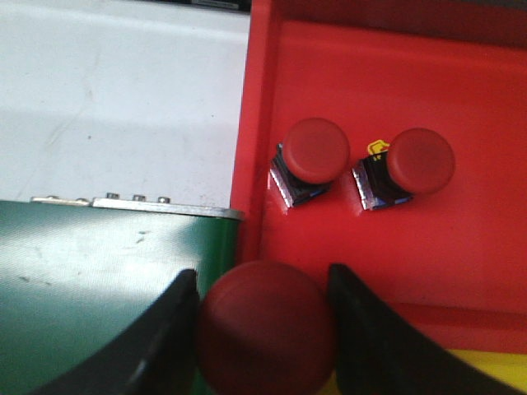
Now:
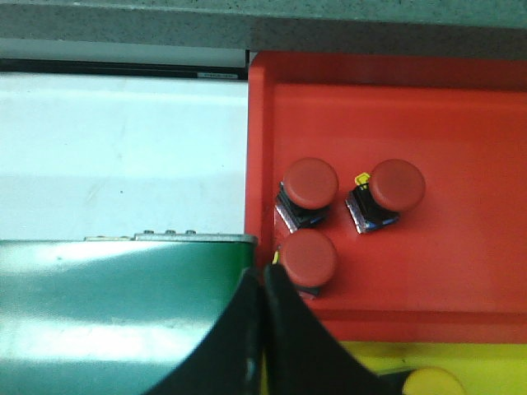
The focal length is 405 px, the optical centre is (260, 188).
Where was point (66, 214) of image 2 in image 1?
[22, 159]
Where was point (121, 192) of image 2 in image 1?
[89, 137]
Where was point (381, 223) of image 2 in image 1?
[393, 202]
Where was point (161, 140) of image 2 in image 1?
[141, 78]
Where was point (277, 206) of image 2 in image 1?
[271, 171]
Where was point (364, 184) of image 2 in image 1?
[378, 154]
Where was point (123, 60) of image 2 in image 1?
out of view
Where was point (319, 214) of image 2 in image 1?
[321, 187]
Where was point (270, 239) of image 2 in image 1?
[260, 208]
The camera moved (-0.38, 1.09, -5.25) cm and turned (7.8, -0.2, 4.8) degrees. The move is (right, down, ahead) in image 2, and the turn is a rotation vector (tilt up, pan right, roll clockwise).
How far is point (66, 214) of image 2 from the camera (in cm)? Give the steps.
In image 1: (22, 159)
Lens distortion: small
Corrected for the turn = (22, 159) rotated by (-7.8, 0.2, -4.8) degrees = (24, 234)
Parallax in x = 24 - 66 = -42 px
Pixels from centre = 24 - 260 = -236 px
Depth = (focal length * move right - pixels from centre * move ahead) / parallax = (405 * (-0.38) - (-236) * (-5.25)) / (-42) = (-153.9 - 1239) / (-42) = -1392.9 / (-42) = 33.2 cm
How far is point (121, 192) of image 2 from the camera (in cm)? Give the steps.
In image 1: (89, 137)
Lens distortion: small
Corrected for the turn = (89, 137) rotated by (-7.8, 0.2, -4.8) degrees = (90, 207)
Parallax in x = 90 - 121 = -31 px
Pixels from centre = 90 - 260 = -170 px
Depth = (focal length * move right - pixels from centre * move ahead) / parallax = (405 * (-0.38) - (-170) * (-5.25)) / (-31) = (-153.9 - 892.5) / (-31) = -1046.4 / (-31) = 33.8 cm
